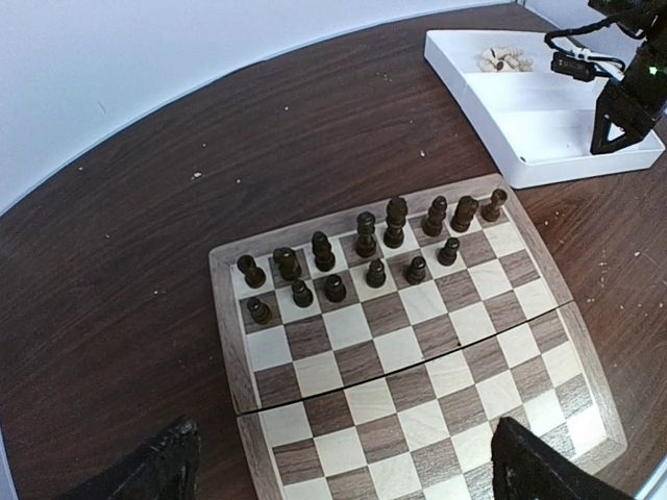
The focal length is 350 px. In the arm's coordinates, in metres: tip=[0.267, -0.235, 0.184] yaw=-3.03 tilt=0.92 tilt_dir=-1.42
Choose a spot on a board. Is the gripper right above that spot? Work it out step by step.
Board: at (480, 343)
Where the gripper would land: (356, 437)
Offset right in the image ≈ 0.094 m
Offset up in the image ≈ 0.065 m
Image right, in the arm's axes = (cos(yaw), sin(yaw)) = (cos(-3.03), sin(-3.03)) = (-0.994, -0.111)
Image up, in the arm's axes = (-sin(yaw), cos(yaw)) = (0.111, -0.994)
Move = offset right × image right + offset up × image up = 0.094 × (-0.994, -0.111) + 0.065 × (0.111, -0.994) = (-0.086, -0.075) m
Target = tip + move = (0.267, -0.235) + (-0.086, -0.075) = (0.181, -0.310) m
Length of the move = √((-0.086)² + (-0.075)²) = 0.114 m
Lined up (within 0.02 m)? 0.114 ≥ 0.02, so no
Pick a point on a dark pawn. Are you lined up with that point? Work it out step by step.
Dark pawn: at (255, 276)
Where the gripper would land: (356, 437)
Offset right in the image ≈ -0.077 m
Offset up in the image ≈ 0.117 m
Image right, in the arm's axes = (cos(yaw), sin(yaw)) = (cos(-3.03), sin(-3.03)) = (-0.994, -0.111)
Image up, in the arm's axes = (-sin(yaw), cos(yaw)) = (0.111, -0.994)
Move = offset right × image right + offset up × image up = -0.077 × (-0.994, -0.111) + 0.117 × (0.111, -0.994) = (0.090, -0.108) m
Target = tip + move = (0.267, -0.235) + (0.090, -0.108) = (0.357, -0.343) m
Length of the move = √(0.090² + (-0.108)²) = 0.141 m
Lined up (within 0.02 m)? 0.141 ≥ 0.02, so no
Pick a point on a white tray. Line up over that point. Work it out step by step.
White tray: at (532, 119)
Where the gripper would land: (356, 437)
Offset right in the image ≈ 0.230 m
Offset up in the image ≈ 0.346 m
Image right, in the arm's axes = (cos(yaw), sin(yaw)) = (cos(-3.03), sin(-3.03)) = (-0.994, -0.111)
Image up, in the arm's axes = (-sin(yaw), cos(yaw)) = (0.111, -0.994)
Move = offset right × image right + offset up × image up = 0.230 × (-0.994, -0.111) + 0.346 × (0.111, -0.994) = (-0.190, -0.369) m
Target = tip + move = (0.267, -0.235) + (-0.190, -0.369) = (0.077, -0.604) m
Length of the move = √((-0.190)² + (-0.369)²) = 0.415 m
Already lined up (within 0.02 m)? 0.415 ≥ 0.02, so no
